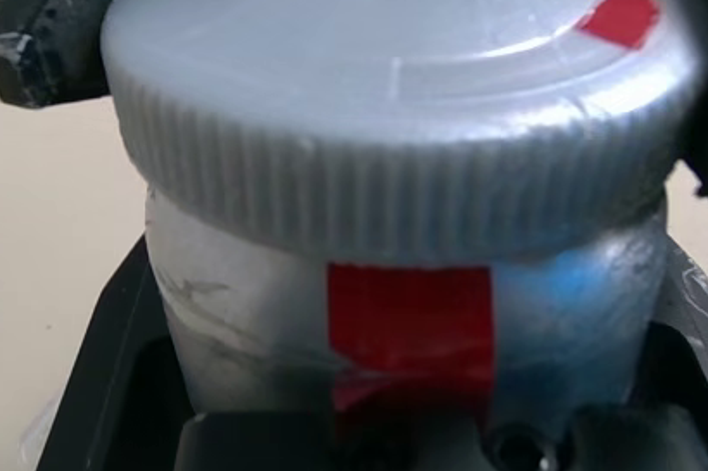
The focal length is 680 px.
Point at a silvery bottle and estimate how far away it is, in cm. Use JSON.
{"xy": [406, 306], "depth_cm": 6.3}
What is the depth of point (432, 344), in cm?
6.4
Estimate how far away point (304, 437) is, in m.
0.062
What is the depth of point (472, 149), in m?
0.055
